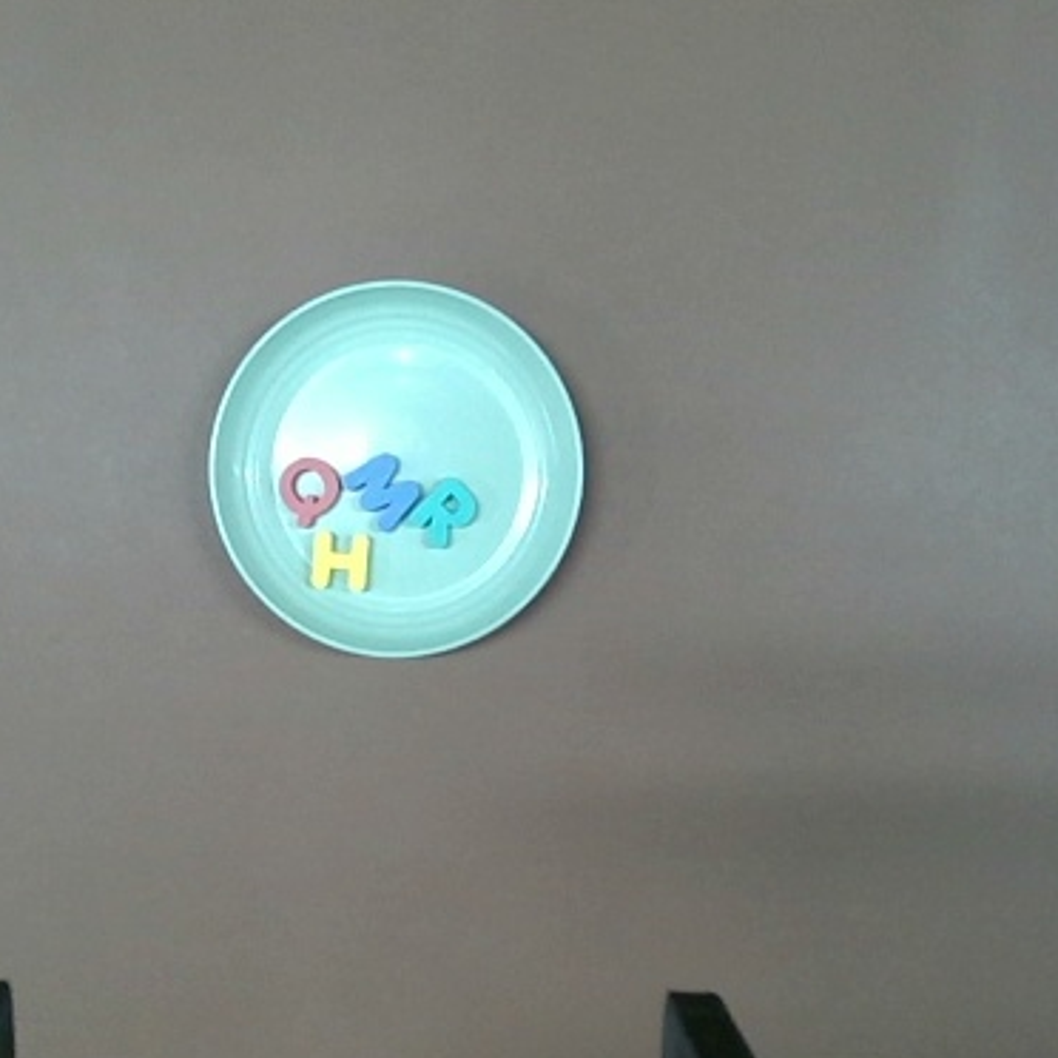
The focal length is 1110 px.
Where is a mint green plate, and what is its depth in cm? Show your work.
Location: (430, 376)
Endpoints: (396, 282), (396, 658)
Apparent span = 658 - 282 = 376 px
Real span ~ 20.0 cm
Distance from the camera = focal length * real span / apparent span = 1110 * 20.0 / 376 = 59.0 cm
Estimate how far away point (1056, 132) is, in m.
0.58
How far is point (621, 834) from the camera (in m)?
0.63
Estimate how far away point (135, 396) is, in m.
0.61
